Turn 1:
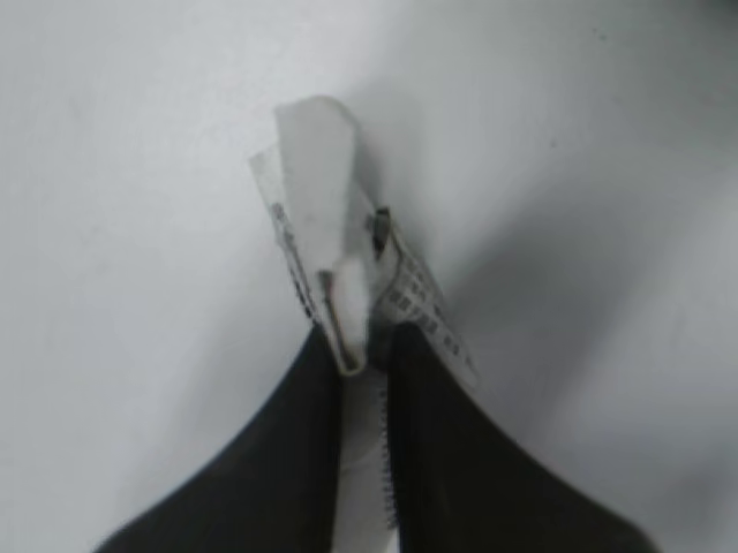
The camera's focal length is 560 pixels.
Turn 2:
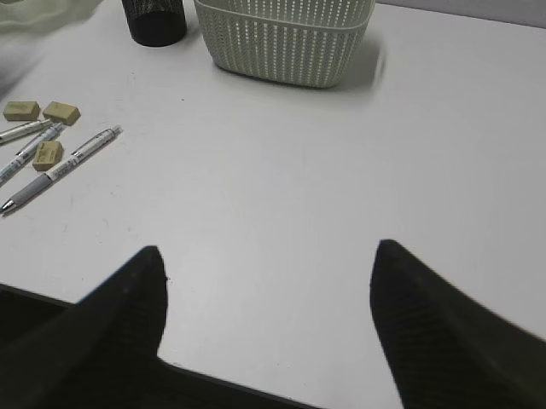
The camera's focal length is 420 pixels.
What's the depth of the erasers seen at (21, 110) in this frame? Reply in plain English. Approximately 46.7 cm.
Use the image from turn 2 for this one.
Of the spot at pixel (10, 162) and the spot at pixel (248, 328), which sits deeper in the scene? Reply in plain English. The spot at pixel (10, 162) lies farther out.
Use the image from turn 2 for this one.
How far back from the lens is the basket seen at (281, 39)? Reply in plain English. 45.9 cm from the camera.
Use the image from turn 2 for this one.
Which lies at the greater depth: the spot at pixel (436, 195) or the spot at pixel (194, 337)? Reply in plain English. That would be the spot at pixel (436, 195).
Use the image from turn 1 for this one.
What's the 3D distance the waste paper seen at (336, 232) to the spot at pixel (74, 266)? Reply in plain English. Somewhere around 6.5 cm.
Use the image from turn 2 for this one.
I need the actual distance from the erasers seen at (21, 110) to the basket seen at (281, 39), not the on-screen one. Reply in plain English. Approximately 29.7 cm.
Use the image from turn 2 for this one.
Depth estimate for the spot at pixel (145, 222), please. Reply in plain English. I'd estimate 39.2 cm.
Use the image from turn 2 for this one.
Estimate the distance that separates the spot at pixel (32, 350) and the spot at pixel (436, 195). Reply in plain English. 39.7 cm or so.
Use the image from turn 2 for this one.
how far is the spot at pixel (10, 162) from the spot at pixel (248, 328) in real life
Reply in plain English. Somewhere around 29.7 cm.
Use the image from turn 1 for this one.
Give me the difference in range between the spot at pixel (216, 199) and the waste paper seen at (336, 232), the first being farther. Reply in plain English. It's 2.7 cm deeper.
